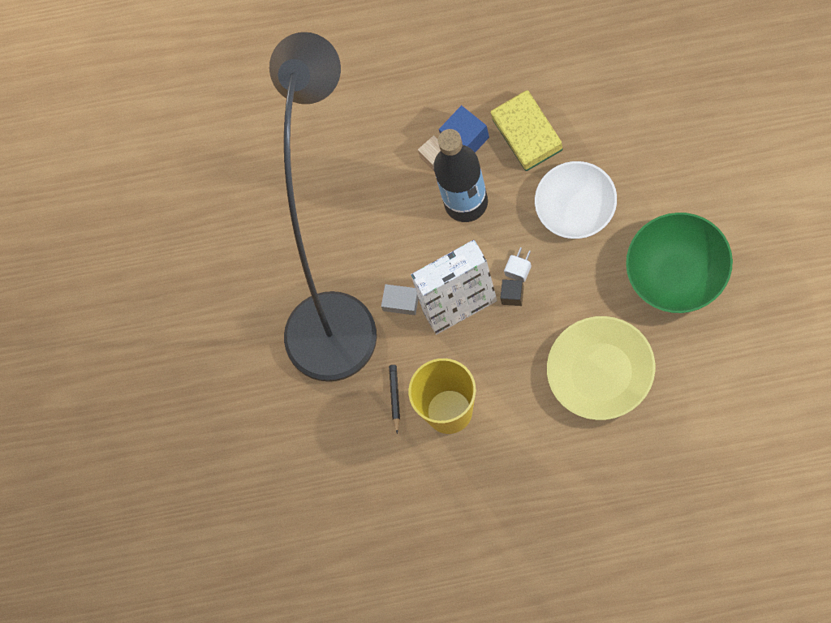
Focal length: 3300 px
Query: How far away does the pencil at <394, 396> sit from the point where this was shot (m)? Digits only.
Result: 4.4
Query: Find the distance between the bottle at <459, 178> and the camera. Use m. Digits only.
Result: 4.3
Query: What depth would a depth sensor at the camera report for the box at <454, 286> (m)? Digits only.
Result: 4.3
